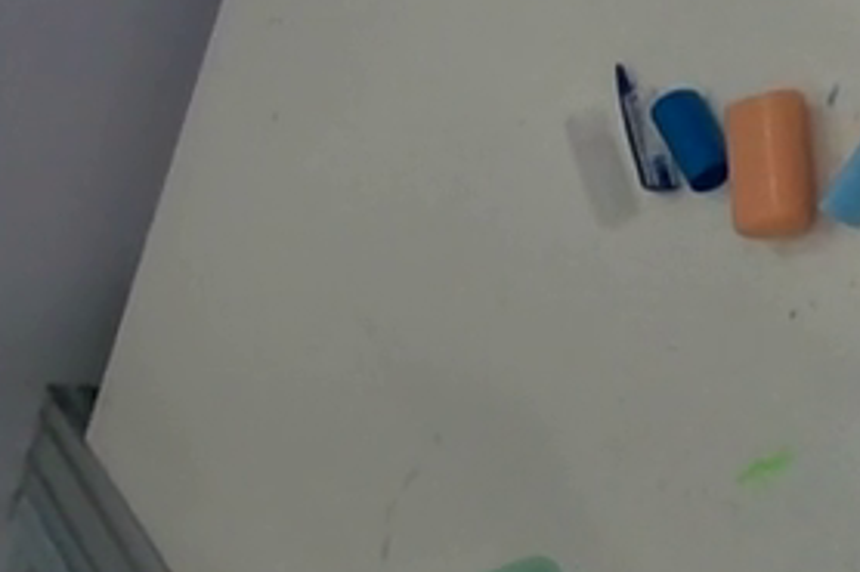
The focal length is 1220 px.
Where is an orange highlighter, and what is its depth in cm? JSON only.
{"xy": [771, 177], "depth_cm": 34.3}
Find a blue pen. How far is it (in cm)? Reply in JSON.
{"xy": [648, 153], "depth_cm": 39.5}
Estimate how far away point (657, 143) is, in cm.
39.3
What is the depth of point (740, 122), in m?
0.351
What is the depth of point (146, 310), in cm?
64.5
